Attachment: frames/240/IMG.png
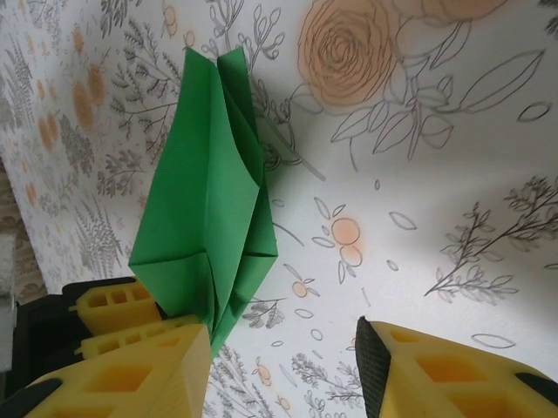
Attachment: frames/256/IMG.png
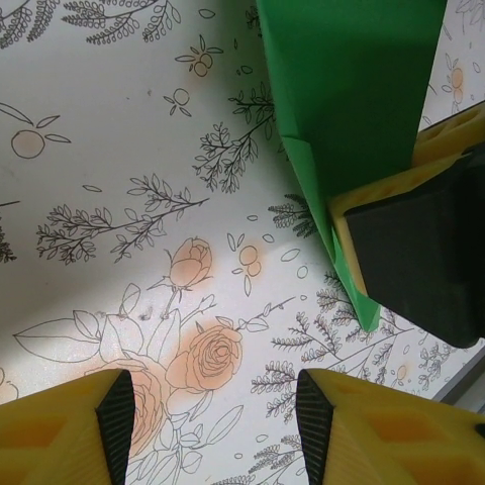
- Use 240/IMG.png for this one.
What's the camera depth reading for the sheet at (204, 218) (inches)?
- 6.2 in
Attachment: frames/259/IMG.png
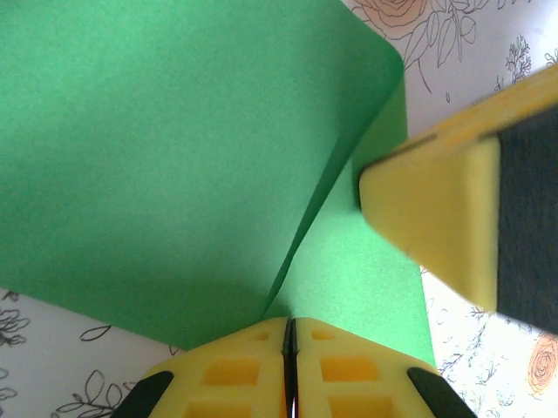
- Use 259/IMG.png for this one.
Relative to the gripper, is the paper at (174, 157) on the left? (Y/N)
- Y
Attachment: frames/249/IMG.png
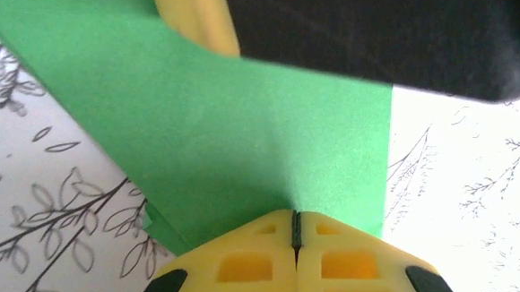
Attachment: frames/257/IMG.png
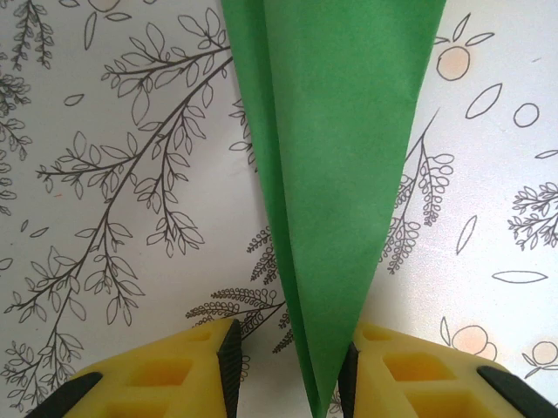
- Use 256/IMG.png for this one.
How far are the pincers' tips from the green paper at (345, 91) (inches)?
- 4.4 in
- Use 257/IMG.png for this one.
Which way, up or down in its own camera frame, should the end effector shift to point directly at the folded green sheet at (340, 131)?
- up
